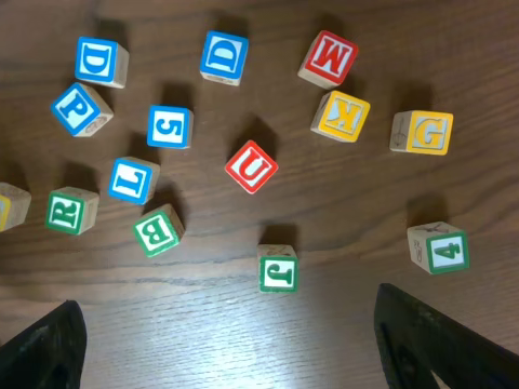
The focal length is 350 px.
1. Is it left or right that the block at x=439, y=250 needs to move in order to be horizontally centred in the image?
Left.
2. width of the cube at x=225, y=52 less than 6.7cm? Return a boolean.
True
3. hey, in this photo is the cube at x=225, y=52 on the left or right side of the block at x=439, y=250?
Left.
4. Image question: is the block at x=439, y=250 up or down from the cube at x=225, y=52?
Down.
